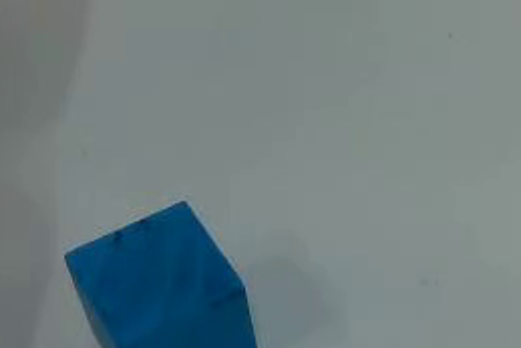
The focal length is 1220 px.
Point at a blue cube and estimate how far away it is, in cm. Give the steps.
Position in the image: (165, 310)
Opposite edges: (99, 339), (235, 275)
Size in the image = sqrt((235 - 99)^2 + (339 - 275)^2) = 150 px
True size: about 5.2 cm
Depth = focal length * true size / size in the image = 1220 * 5.2 / 150 = 42.3 cm
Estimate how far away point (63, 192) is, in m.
0.527
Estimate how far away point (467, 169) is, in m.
0.527
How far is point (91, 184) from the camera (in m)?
0.529
